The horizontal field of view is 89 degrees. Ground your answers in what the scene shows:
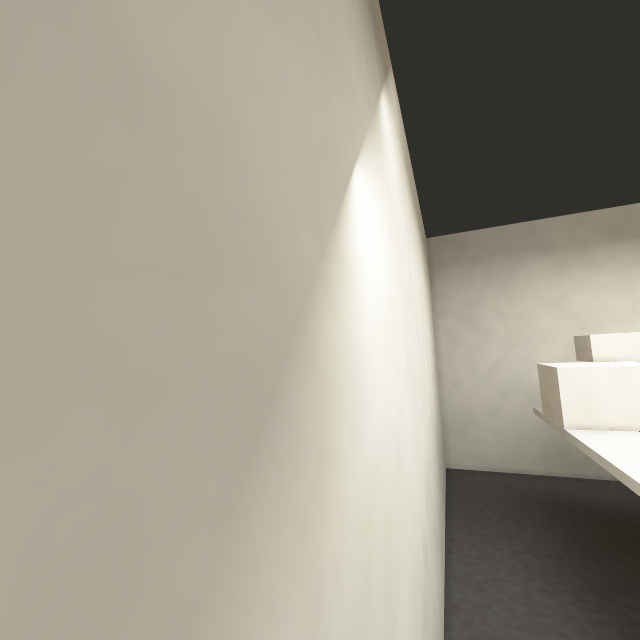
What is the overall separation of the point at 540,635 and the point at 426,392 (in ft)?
3.596

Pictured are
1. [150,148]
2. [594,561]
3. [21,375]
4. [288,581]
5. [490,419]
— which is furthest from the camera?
[490,419]

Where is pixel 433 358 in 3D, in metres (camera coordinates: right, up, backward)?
(0.973, -0.330, -2.785)

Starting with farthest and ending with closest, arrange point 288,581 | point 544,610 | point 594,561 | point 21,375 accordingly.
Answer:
point 594,561 → point 544,610 → point 288,581 → point 21,375

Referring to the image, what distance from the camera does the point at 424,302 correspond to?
86.85 inches

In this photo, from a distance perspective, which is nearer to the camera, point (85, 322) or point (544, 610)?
point (85, 322)

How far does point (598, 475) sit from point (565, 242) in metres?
2.146

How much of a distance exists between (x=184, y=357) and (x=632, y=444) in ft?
7.023

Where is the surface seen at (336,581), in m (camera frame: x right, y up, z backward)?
(0.016, -0.257, -0.319)

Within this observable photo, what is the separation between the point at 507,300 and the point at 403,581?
3.206 meters

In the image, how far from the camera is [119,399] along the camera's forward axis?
12.7 cm

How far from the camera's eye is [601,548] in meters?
1.950

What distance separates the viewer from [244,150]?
227 mm

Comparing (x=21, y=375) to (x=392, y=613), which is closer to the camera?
(x=21, y=375)

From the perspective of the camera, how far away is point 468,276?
340.6 centimetres

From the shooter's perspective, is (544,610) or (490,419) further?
(490,419)

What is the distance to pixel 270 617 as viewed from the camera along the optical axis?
209mm

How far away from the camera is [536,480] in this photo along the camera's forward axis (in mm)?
2946

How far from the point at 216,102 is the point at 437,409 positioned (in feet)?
9.271

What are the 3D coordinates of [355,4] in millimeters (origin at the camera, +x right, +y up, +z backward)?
(75, 668, -687)

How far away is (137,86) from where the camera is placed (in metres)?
0.147

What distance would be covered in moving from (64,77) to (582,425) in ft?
7.915

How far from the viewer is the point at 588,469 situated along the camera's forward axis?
9.601 ft
